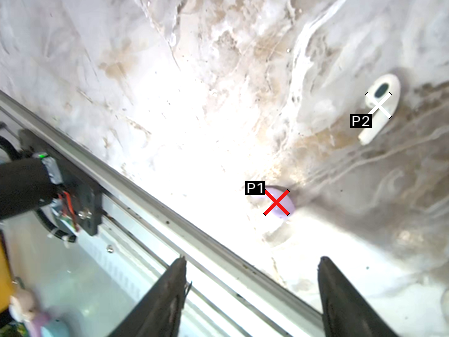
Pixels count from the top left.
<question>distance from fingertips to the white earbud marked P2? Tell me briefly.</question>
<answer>It's 9.1 centimeters.</answer>
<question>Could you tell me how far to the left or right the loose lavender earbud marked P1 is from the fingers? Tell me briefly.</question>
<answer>Close to 1.7 centimeters right.</answer>
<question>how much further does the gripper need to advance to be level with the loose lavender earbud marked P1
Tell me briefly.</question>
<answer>Estimated 4.6 centimeters.</answer>
